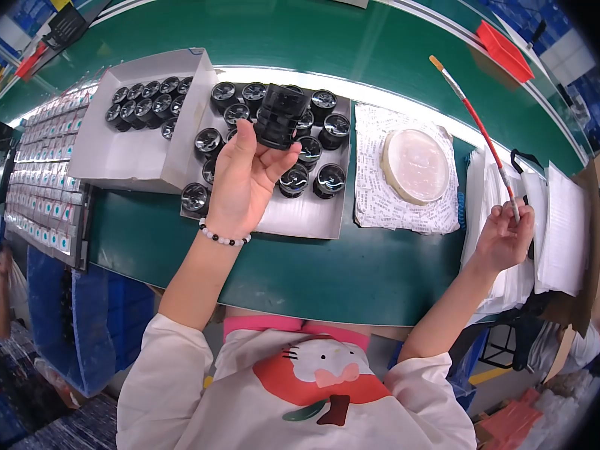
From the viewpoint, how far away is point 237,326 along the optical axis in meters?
0.479

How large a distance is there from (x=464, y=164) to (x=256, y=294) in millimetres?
428

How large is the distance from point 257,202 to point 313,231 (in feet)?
0.365

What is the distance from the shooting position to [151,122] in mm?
288

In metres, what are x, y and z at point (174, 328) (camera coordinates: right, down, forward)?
(-0.153, 0.128, 0.233)

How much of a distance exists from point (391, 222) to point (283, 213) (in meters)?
0.157

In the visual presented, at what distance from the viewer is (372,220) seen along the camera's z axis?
0.316 m

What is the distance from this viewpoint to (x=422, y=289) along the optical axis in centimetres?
32.2

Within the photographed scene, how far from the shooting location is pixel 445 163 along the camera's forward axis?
0.322 m

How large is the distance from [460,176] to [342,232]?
257mm

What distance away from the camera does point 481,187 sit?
29.0cm

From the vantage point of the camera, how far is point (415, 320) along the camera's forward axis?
316mm

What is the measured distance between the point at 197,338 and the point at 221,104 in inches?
12.60

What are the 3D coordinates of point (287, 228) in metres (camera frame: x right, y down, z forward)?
(-0.017, 0.004, 0.302)

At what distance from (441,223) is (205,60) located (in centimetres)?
43.2

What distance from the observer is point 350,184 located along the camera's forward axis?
1.059 feet

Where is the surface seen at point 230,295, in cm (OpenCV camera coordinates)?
(-9.5, 9.8, 29.7)

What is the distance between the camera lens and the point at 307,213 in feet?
1.018
